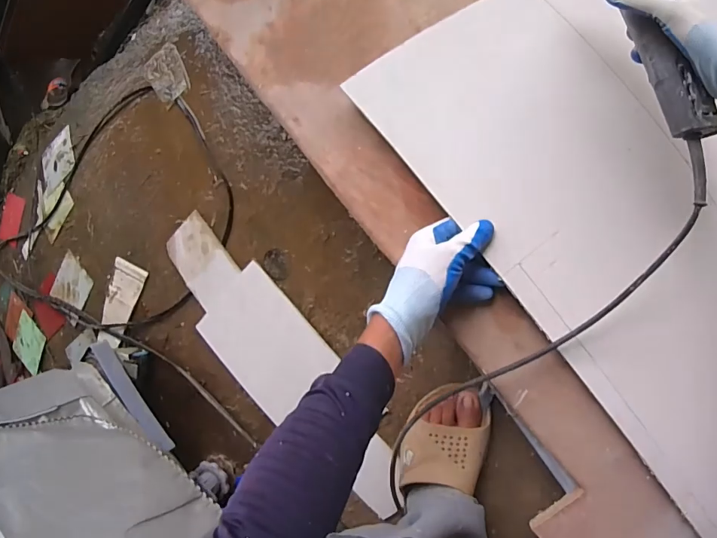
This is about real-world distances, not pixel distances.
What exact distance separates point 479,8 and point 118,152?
64.1 cm

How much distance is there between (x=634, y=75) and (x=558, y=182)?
7.34 inches

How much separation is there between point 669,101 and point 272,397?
0.620 meters

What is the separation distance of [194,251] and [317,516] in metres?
0.485

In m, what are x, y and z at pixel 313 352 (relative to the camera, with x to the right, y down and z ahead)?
(-0.065, 0.112, 0.632)

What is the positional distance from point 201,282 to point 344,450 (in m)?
0.436

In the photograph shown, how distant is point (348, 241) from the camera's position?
640 millimetres

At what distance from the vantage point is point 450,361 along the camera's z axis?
0.604 m

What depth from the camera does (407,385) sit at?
616mm

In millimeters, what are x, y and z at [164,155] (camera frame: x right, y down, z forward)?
(-336, -194, 722)

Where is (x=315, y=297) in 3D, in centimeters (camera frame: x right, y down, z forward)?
(-6.1, 3.9, 65.7)

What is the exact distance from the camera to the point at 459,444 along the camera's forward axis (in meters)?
0.553

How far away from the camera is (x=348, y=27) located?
54.5cm

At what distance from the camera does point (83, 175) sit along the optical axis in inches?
30.96

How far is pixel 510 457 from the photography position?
22.31 inches

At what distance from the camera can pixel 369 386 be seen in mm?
368

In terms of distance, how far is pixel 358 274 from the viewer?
63.8 centimetres

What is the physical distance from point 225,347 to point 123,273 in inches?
9.80
